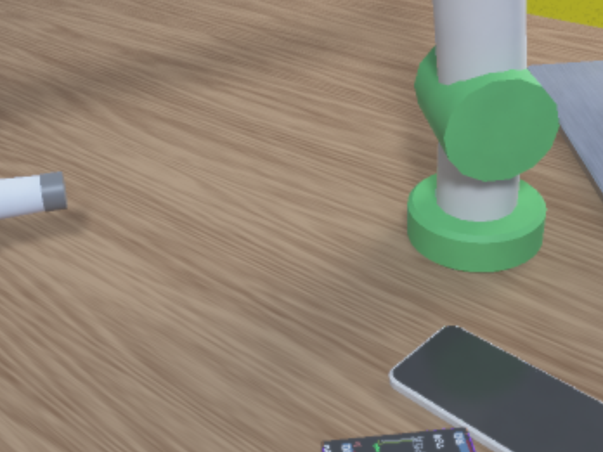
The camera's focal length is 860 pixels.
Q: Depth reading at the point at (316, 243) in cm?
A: approximately 70.9 centimeters
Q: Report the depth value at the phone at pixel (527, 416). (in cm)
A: approximately 53.8 centimeters
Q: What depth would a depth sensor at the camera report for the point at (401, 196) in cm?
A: approximately 76.1 centimeters
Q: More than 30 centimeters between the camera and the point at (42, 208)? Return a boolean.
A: true
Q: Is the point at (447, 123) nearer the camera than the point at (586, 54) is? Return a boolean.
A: true
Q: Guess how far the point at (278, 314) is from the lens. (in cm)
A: approximately 63.7 centimeters
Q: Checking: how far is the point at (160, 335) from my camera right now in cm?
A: approximately 62.4 centimeters
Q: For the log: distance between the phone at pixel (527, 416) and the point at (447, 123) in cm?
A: approximately 19.8 centimeters
